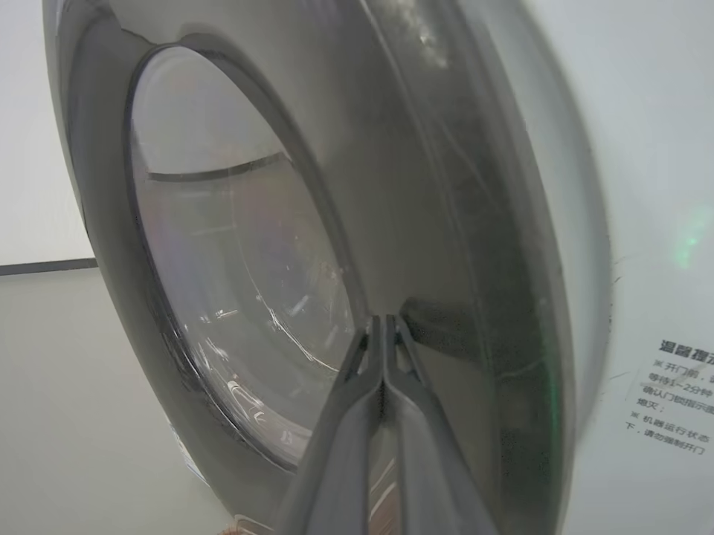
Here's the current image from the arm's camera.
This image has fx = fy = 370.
Less than 60 mm from the camera: is that where the surface at column 663, row 71 is? -> no
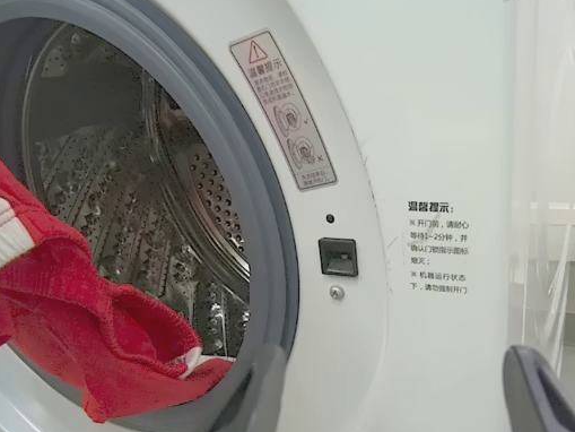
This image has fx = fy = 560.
Less than 97 mm from the camera: is that where the surface at column 498, row 53 is? -> no
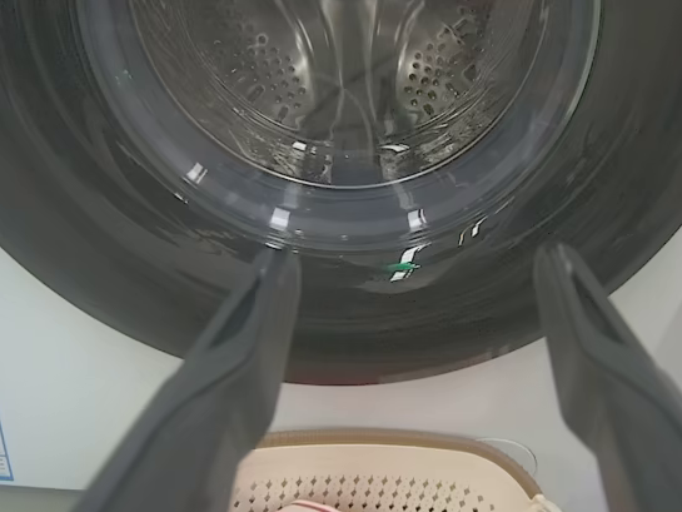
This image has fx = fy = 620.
Less than 100 mm from the camera: is that where the surface at column 11, row 45 is? -> no
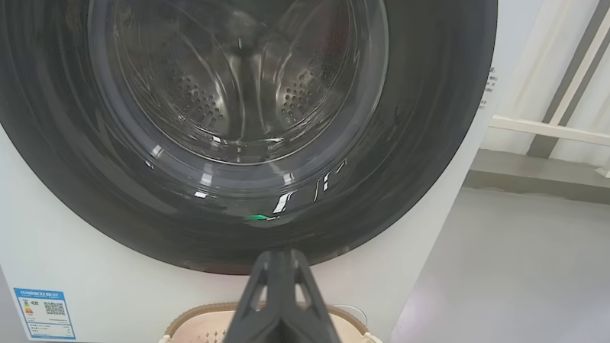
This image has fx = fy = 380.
Less than 970 mm from the camera: is that where the surface at column 403, row 205 is? -> yes
